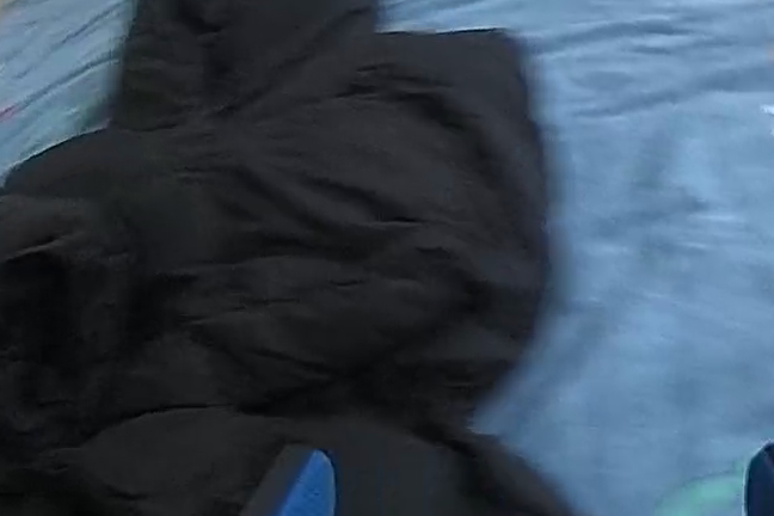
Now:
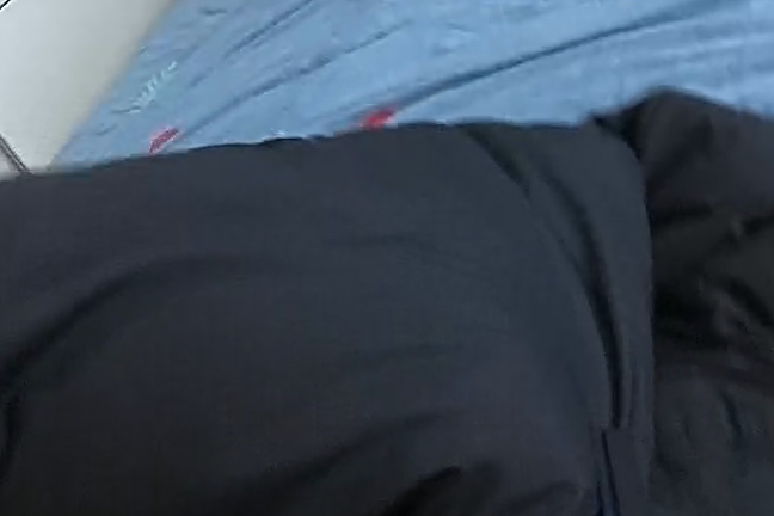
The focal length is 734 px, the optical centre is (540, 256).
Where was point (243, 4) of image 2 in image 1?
[60, 13]
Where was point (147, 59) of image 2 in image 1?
out of view
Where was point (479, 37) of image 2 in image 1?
hidden
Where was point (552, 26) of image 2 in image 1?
hidden
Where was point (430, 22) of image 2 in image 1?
hidden
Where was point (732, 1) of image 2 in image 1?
out of view
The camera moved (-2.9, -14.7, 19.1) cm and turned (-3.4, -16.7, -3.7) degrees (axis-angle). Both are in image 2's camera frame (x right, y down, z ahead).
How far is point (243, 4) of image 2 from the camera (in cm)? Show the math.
Match in image 1: (60, 13)
Lens distortion: too large to triangulate
Estimated depth ≈ 94.7 cm
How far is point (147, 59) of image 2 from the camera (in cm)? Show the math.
Match in image 1: out of view, so can't triangulate
Estimated depth ≈ 98.1 cm
